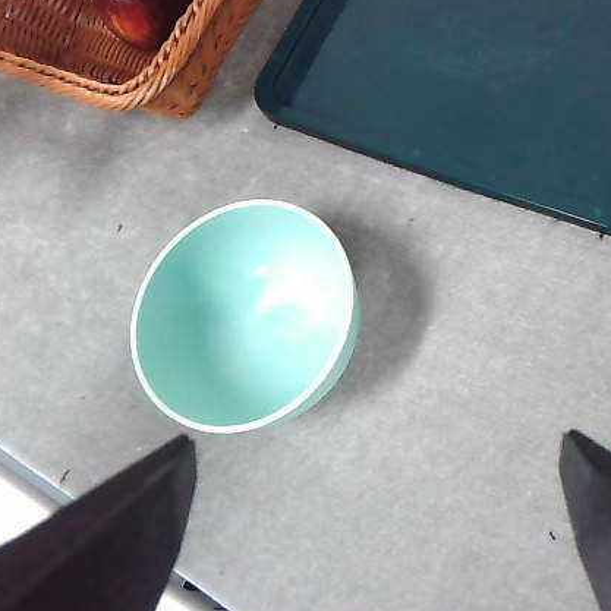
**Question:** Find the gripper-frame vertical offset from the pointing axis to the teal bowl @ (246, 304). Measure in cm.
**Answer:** Shift 7.1 cm down.

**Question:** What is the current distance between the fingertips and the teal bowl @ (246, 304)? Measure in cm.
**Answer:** About 27.2 cm.

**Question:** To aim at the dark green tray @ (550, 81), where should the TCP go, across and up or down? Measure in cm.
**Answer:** Go 9.8 cm right and 4.9 cm up.

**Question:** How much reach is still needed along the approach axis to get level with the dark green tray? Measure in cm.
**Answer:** Approx. 29.3 cm.

